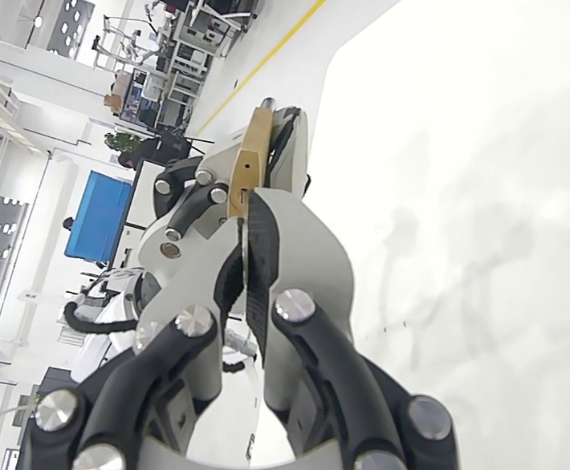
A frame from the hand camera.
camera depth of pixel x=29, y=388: 5.3 m
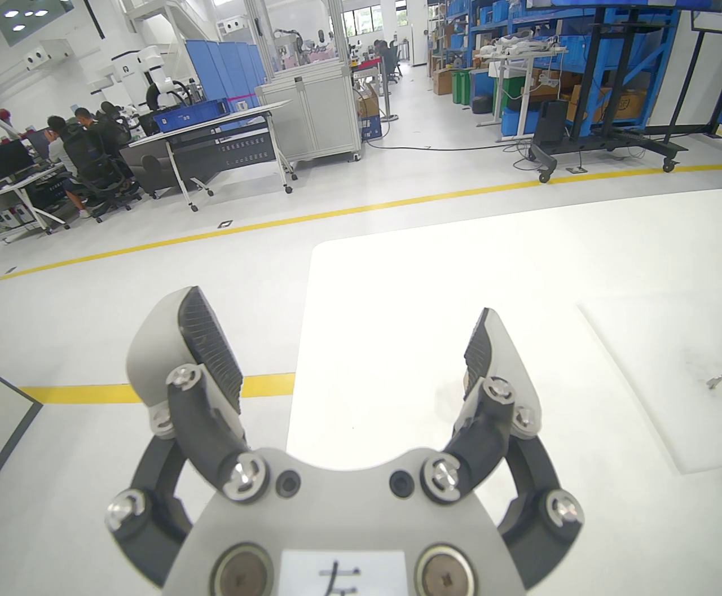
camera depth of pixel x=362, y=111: 3.2 m
